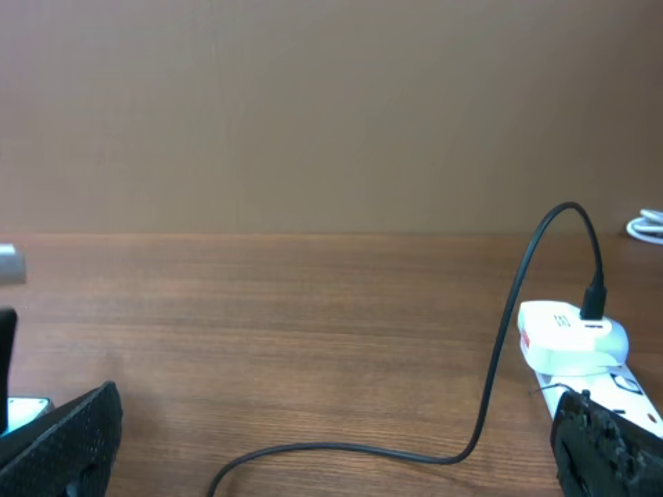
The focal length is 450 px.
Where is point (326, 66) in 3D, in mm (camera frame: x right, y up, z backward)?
(-6, 225, -553)

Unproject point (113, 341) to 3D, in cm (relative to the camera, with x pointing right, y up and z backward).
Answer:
(-21.1, -9.0, -43.6)

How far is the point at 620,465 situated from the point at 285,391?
31.7 cm

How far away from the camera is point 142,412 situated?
0.352 metres

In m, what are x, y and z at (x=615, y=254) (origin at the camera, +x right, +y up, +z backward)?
(0.357, -0.008, -0.554)

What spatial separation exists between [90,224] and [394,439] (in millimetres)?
588

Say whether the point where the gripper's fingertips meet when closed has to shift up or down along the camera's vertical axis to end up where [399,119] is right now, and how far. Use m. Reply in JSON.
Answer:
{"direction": "up", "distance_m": 0.199}

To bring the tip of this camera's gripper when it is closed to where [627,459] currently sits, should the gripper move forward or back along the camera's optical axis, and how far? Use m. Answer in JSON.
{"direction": "back", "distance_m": 0.024}

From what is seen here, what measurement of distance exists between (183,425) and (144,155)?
42.4cm

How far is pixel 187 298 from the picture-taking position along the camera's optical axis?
0.503 m

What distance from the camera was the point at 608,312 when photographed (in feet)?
1.452

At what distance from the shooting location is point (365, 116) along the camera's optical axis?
1.883ft

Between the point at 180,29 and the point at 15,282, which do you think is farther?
the point at 180,29

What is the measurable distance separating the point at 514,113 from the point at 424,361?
0.342 metres

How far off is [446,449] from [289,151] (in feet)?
1.394

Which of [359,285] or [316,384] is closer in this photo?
[316,384]

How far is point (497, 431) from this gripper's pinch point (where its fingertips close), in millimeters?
272

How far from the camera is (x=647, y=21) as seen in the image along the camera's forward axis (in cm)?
48.9

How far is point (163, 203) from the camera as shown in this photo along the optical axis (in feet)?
2.174

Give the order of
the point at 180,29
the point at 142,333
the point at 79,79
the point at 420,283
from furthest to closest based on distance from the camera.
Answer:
the point at 79,79 > the point at 180,29 > the point at 420,283 > the point at 142,333

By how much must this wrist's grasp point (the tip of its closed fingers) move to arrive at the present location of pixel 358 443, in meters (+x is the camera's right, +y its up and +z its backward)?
(0.018, -0.104, -0.221)

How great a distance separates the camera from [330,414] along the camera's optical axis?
34.1 cm

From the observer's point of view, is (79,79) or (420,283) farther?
(79,79)

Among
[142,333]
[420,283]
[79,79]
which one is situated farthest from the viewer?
[79,79]

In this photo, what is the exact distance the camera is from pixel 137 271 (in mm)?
573

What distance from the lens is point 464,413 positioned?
335mm

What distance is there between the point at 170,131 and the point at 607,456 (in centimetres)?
63.0
